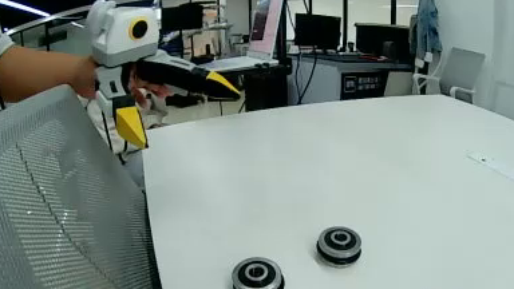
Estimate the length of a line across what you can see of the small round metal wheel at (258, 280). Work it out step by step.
Real span ~ 4.3 cm
Edge pixels: (232, 280), (283, 280)
Span in the image = 283 - 232 = 51 px
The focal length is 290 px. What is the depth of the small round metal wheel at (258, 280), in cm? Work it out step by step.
Depth = focal length * real span / span in the image = 290 * 4.3 / 51 = 24.5 cm
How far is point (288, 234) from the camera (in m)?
0.30
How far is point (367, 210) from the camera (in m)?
0.34
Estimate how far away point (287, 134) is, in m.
0.59
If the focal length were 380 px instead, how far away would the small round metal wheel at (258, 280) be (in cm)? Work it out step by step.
Depth = focal length * real span / span in the image = 380 * 4.3 / 51 = 32.0 cm
